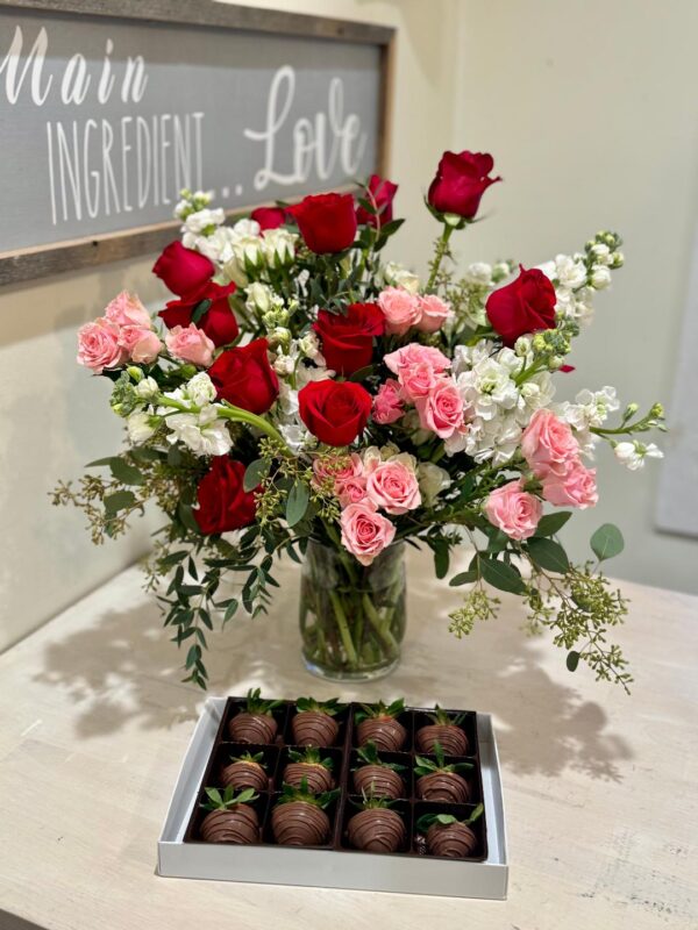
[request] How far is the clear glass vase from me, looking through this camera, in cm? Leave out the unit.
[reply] 128.9
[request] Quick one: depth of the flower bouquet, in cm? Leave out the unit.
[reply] 110.8
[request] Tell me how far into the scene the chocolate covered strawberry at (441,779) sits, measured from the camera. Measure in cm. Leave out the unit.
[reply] 111.6
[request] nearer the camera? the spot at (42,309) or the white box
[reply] white box
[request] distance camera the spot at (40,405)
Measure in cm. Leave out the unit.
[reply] 133.9
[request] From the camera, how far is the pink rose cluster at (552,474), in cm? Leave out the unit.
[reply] 112.8
